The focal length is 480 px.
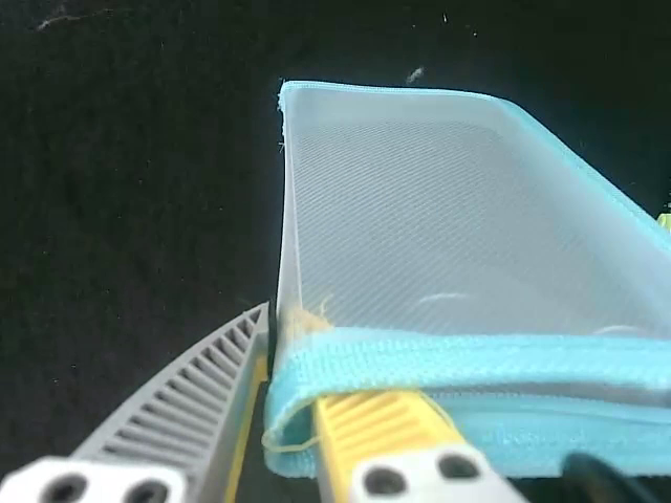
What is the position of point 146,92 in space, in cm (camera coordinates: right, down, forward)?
(-10.3, -8.8, 27.8)

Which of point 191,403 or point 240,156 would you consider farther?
point 240,156

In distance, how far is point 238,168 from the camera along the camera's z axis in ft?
0.90

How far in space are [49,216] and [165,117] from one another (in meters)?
0.09

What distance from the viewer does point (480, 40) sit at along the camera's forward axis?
27.7cm

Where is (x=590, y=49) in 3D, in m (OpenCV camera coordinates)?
(0.154, -0.113, 0.276)

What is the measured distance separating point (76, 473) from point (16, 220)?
10.00 inches

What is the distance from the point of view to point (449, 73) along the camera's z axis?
276 mm

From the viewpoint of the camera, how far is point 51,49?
281 mm

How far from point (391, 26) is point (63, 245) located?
22.8 cm

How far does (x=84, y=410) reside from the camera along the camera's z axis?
0.27 meters

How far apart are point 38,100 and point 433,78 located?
23.1 centimetres

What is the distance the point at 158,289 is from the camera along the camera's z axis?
0.896ft

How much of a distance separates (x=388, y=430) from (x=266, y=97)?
0.755 feet

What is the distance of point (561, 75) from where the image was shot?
0.904ft

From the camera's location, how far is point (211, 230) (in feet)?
0.90

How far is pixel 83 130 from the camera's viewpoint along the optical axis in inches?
10.93

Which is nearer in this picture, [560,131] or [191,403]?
[191,403]

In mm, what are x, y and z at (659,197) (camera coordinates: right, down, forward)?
(191, -27, 272)

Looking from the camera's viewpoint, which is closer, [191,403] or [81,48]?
[191,403]
